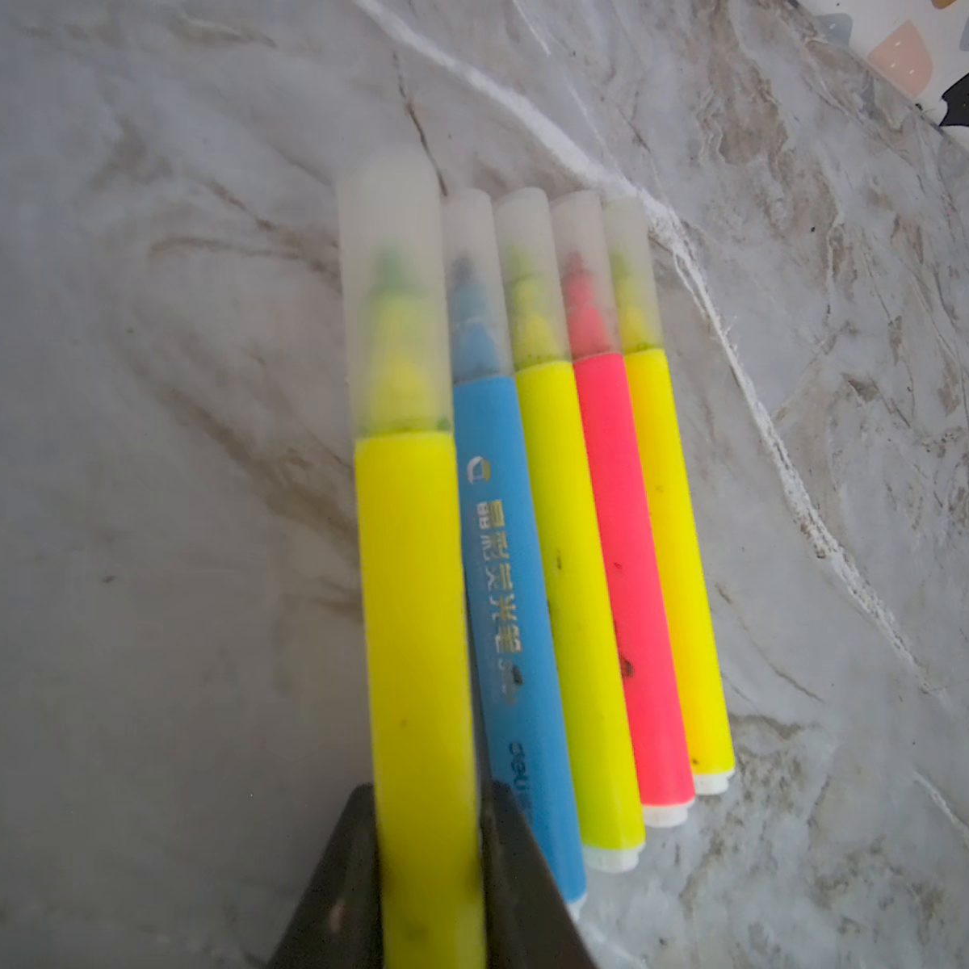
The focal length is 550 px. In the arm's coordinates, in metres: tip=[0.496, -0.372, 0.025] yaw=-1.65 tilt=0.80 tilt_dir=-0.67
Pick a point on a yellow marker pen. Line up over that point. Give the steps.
Yellow marker pen: at (423, 698)
Going straight down, the gripper lands at: (408, 807)
Gap right in the image ≈ -0.013 m, after correcting for the viewing angle (in raw pixels, the point is right of the landing spot)
Gap up in the image ≈ 0.023 m
Image right, in the arm's axes = (cos(yaw), sin(yaw)) = (cos(-1.65), sin(-1.65)) = (-0.079, -0.997)
Image up, in the arm's axes = (-sin(yaw), cos(yaw)) = (0.997, -0.079)
Move = gap right × image right + gap up × image up = -0.013 × (-0.079, -0.997) + 0.023 × (0.997, -0.079) = (0.024, 0.011) m
Goal = tip + move = (0.496, -0.372) + (0.024, 0.011) = (0.520, -0.361) m
Length of the move = √(0.024² + 0.011²) = 0.026 m
Already lined up (within 0.02 m)? 0.026 ≥ 0.02, so no
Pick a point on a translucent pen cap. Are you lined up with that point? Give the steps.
Translucent pen cap: at (589, 291)
Going straight down, the gripper lands at: (408, 807)
Gap right in the image ≈ 0.037 m
Gap up in the image ≈ 0.100 m
Image right, in the arm's axes = (cos(yaw), sin(yaw)) = (cos(-1.65), sin(-1.65)) = (-0.079, -0.997)
Image up, in the arm's axes = (-sin(yaw), cos(yaw)) = (0.997, -0.079)
Move = gap right × image right + gap up × image up = 0.037 × (-0.079, -0.997) + 0.100 × (0.997, -0.079) = (0.097, -0.045) m
Goal = tip + move = (0.496, -0.372) + (0.097, -0.045) = (0.593, -0.417) m
Length of the move = √(0.097² + (-0.045)²) = 0.107 m
Lined up (within 0.02 m)? 0.107 ≥ 0.02, so no
